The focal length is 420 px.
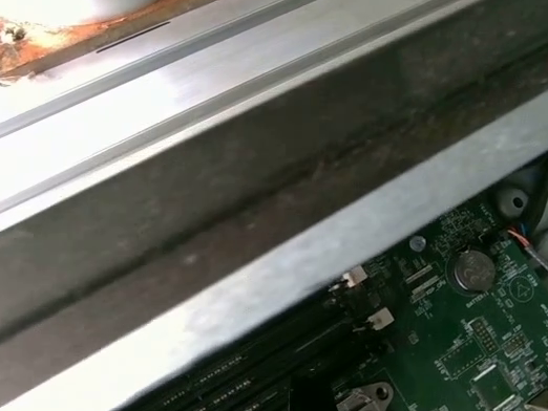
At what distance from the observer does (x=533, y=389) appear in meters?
0.18

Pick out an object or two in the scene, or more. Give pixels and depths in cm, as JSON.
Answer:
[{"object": "case wall", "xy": [295, 256], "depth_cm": 3.9}]

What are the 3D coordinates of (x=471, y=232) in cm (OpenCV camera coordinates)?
(9.7, 1.3, 19.9)

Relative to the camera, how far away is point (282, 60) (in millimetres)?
240

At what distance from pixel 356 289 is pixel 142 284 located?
0.15 m

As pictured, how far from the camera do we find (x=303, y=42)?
0.24 m

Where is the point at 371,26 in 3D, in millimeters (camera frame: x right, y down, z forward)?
(58, -106, 250)

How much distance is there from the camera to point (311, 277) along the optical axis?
0.126 ft

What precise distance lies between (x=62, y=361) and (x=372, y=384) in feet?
0.54

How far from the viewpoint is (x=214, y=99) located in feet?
0.76

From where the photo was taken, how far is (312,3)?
252mm

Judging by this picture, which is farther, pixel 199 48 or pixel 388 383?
pixel 199 48

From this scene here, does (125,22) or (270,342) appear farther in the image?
(125,22)

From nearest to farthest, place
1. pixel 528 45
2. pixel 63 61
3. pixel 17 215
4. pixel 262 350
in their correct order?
1. pixel 528 45
2. pixel 262 350
3. pixel 17 215
4. pixel 63 61

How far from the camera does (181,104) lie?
22.9 cm

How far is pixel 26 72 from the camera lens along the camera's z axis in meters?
0.22

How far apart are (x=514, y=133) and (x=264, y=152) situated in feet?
0.09

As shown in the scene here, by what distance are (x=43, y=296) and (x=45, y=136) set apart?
21.3cm
